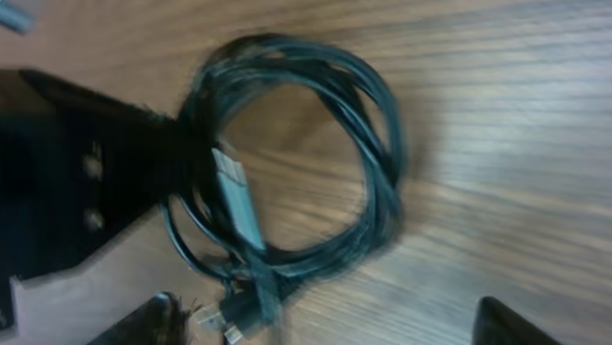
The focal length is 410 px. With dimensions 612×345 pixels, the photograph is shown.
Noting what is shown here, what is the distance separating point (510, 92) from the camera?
0.760 ft

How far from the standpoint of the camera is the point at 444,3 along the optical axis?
0.812 ft

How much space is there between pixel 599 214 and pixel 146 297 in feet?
1.171

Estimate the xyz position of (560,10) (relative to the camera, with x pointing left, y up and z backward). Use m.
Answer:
(-0.143, 0.091, -0.217)

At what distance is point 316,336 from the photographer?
0.986 ft

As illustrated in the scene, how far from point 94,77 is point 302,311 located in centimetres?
29.4

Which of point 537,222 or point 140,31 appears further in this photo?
point 140,31

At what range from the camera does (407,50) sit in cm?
26.0

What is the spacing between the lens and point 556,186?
0.222m

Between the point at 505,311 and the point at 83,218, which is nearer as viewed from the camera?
the point at 505,311

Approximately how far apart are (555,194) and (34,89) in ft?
0.810

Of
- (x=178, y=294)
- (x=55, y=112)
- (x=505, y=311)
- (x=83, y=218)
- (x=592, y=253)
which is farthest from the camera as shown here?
(x=178, y=294)

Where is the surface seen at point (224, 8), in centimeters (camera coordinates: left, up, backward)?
(6.4, 13.0, -32.9)

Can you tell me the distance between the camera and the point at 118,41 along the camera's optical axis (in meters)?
0.387

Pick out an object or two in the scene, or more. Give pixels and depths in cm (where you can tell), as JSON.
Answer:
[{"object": "coil", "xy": [304, 167], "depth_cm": 29.9}, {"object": "silver-tipped plug", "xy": [237, 197]}]

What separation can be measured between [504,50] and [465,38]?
0.080ft

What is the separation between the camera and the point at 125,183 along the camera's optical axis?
16.9 cm

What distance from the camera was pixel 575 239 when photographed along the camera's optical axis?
0.717 feet
